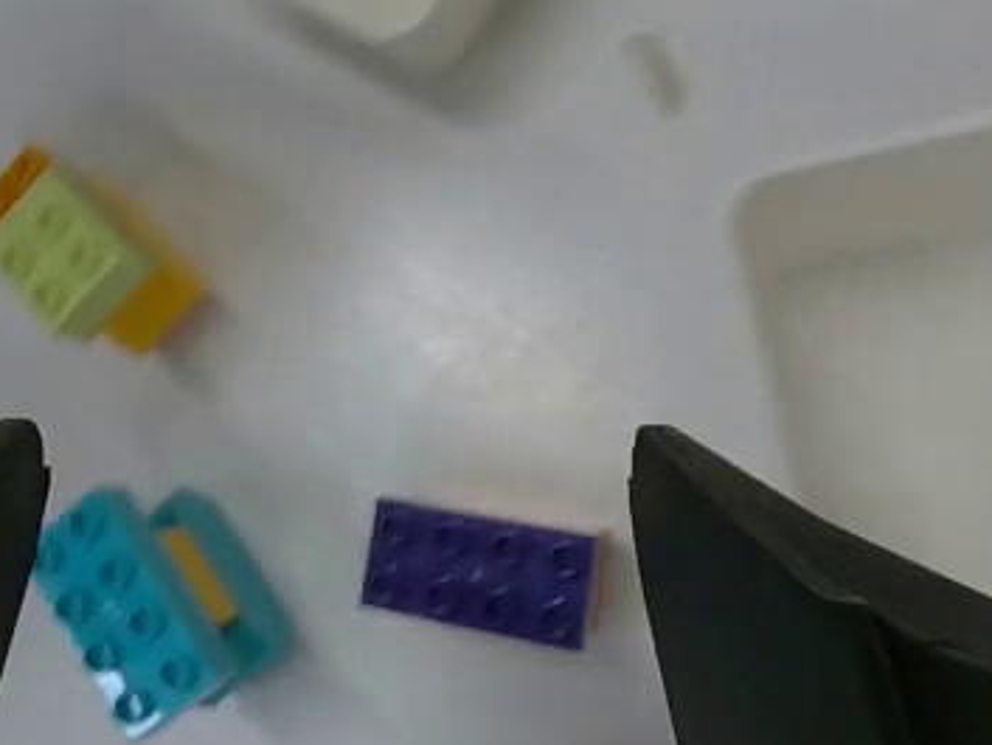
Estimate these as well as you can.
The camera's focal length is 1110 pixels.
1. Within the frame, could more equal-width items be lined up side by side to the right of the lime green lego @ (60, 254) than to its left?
yes
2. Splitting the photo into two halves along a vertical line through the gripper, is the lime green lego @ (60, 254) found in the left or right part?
left
